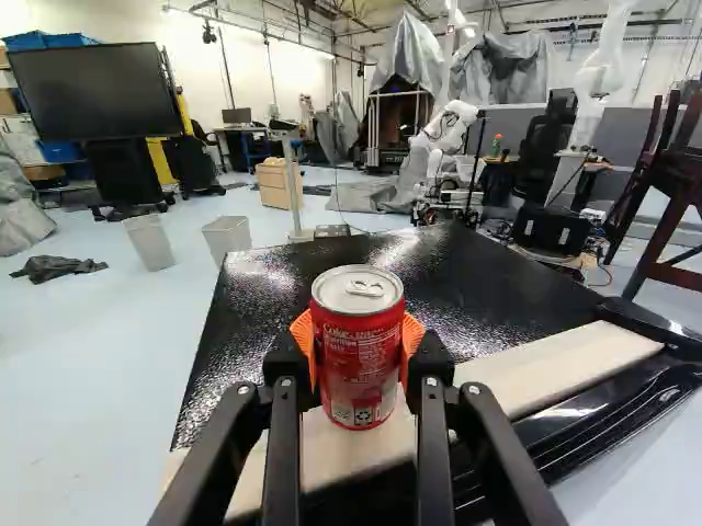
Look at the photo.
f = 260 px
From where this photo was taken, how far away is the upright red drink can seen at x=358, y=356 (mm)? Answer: 154
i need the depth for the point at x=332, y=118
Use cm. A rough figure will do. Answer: 747
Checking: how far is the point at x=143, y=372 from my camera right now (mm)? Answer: 1205
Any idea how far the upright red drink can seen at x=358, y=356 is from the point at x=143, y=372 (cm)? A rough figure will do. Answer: 151
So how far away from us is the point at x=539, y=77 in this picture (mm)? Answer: 3393
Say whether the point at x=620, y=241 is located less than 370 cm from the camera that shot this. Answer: Yep
